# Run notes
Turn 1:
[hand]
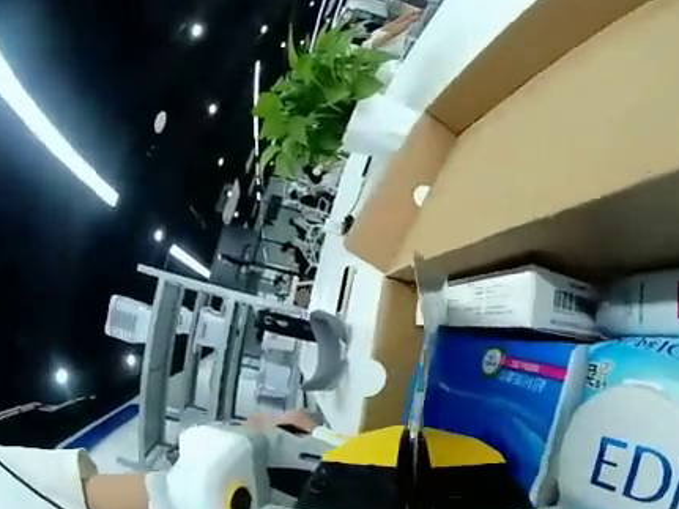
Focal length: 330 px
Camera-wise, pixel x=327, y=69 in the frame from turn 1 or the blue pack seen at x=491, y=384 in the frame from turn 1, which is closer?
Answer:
The blue pack seen at x=491, y=384 in the frame from turn 1.
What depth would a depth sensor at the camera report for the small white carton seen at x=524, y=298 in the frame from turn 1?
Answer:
Around 12.3 cm.
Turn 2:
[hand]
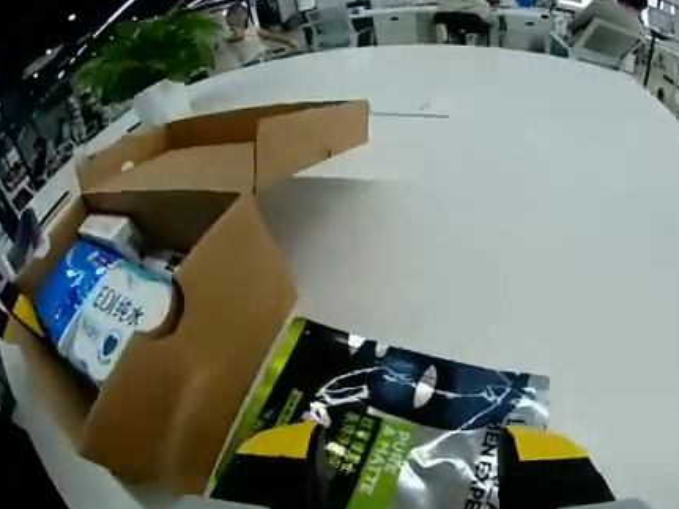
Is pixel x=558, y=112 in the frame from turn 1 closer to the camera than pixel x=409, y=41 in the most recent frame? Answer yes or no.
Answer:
Yes.
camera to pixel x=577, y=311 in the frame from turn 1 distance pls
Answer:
Around 12.1 cm.
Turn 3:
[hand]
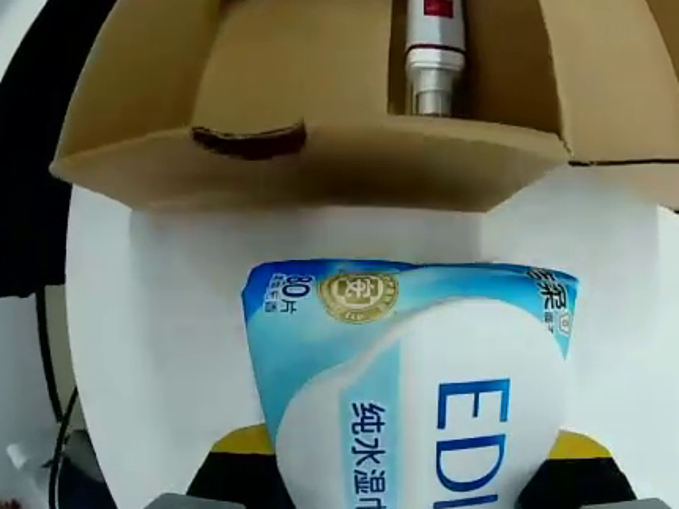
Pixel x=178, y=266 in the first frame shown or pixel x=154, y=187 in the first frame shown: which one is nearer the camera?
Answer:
Pixel x=154, y=187 in the first frame shown.
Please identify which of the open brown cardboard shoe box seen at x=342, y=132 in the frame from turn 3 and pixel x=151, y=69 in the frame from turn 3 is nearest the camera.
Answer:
The open brown cardboard shoe box seen at x=342, y=132 in the frame from turn 3.
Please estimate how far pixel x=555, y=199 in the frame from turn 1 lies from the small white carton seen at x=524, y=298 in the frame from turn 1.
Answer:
Around 5.2 cm.
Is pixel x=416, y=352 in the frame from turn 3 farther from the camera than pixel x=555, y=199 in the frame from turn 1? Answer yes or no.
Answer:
No.
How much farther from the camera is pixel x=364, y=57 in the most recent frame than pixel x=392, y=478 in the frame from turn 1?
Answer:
8.7 cm.
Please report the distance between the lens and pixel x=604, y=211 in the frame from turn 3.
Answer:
Around 14.6 cm.
